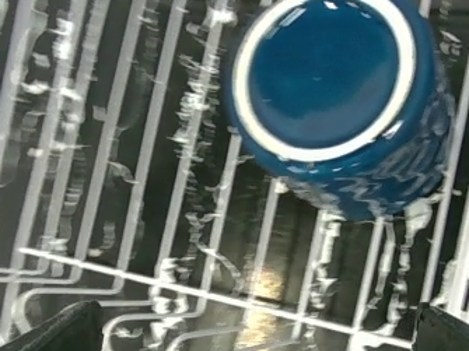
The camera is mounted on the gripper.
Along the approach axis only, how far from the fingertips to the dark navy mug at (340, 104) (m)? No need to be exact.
0.09 meters
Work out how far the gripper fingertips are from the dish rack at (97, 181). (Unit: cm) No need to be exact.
26 centimeters
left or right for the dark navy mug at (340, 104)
Right
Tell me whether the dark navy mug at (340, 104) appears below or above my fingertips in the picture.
Above
